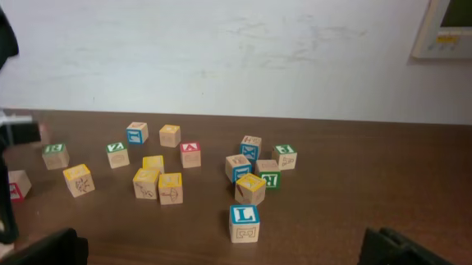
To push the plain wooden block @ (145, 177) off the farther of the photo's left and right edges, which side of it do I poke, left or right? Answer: left
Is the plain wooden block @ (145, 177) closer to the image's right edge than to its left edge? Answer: no
